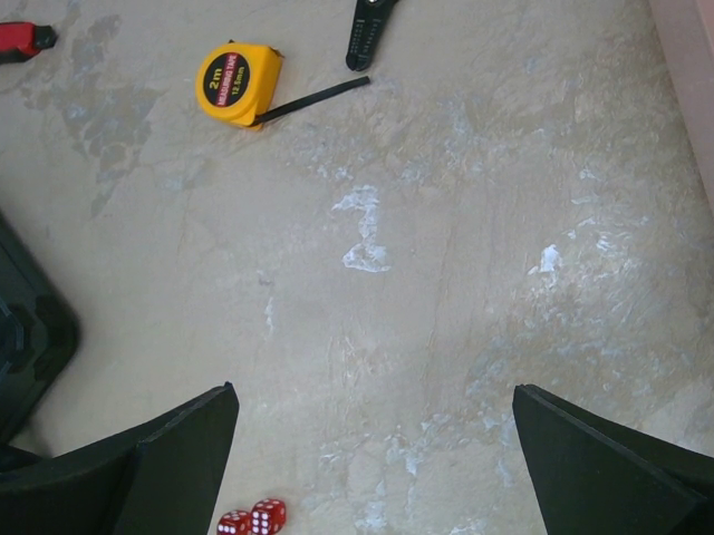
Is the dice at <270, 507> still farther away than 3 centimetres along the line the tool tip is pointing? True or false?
true
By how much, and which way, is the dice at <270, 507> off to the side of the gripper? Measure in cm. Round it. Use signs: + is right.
-7
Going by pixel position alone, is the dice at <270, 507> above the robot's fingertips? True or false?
false
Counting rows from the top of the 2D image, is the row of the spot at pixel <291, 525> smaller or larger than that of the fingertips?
larger
